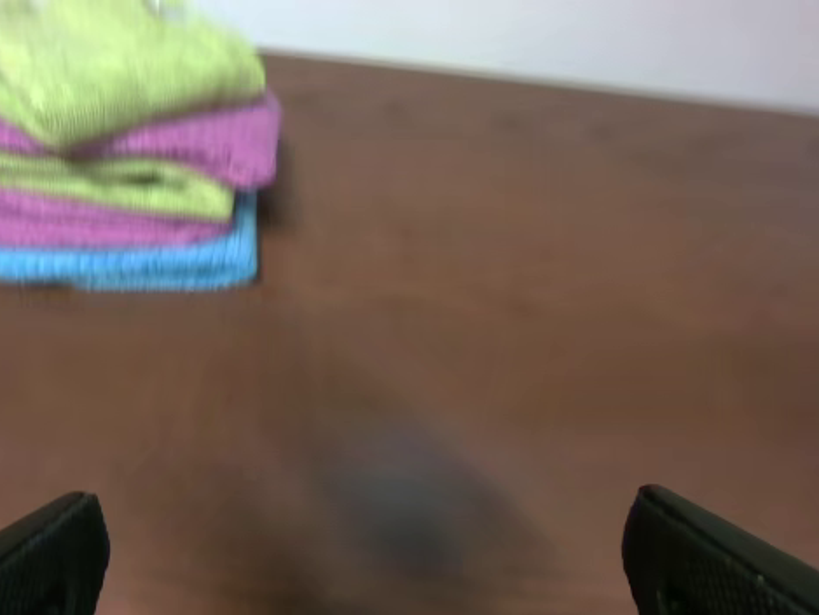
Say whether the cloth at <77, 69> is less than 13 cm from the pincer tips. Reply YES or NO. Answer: NO
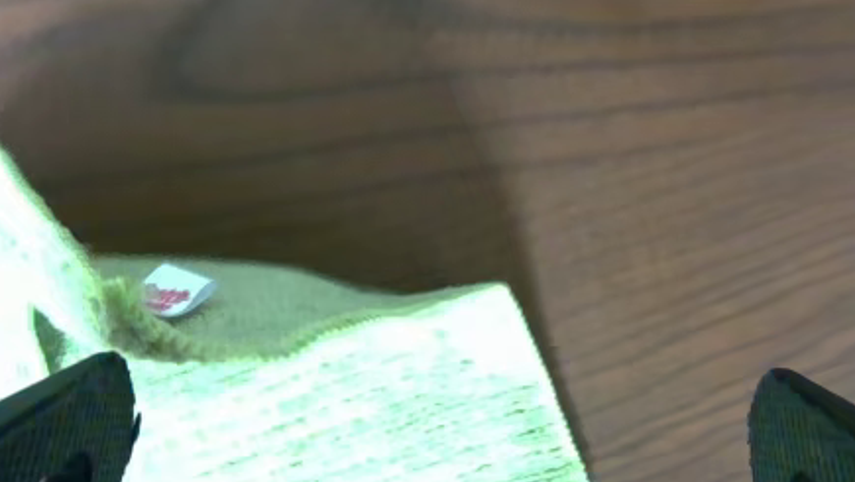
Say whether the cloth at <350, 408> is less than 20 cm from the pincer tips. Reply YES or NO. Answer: YES
